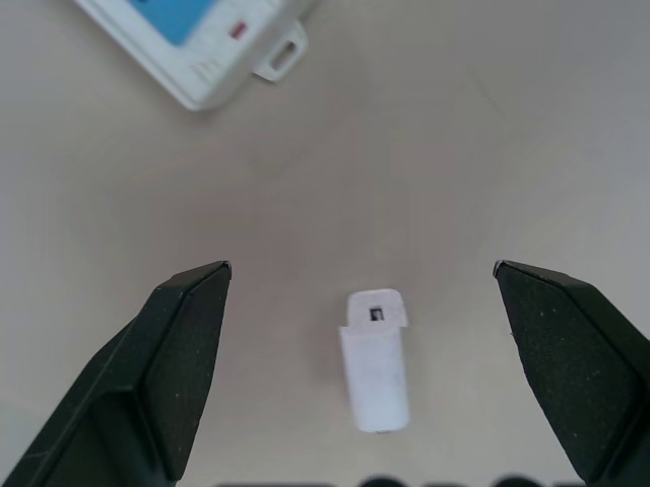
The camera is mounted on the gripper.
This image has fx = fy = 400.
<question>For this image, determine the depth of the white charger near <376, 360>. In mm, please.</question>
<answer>Roughly 152 millimeters</answer>
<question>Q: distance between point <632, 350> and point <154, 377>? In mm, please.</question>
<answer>Roughly 75 millimeters</answer>
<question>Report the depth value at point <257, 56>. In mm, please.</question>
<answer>Roughly 135 millimeters</answer>
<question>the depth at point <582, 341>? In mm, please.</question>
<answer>Roughly 69 millimeters</answer>
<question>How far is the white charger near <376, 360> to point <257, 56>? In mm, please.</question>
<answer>Roughly 118 millimeters</answer>
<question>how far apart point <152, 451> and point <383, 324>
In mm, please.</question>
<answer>Roughly 104 millimeters</answer>
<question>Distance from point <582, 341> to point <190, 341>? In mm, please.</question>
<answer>Roughly 70 millimeters</answer>
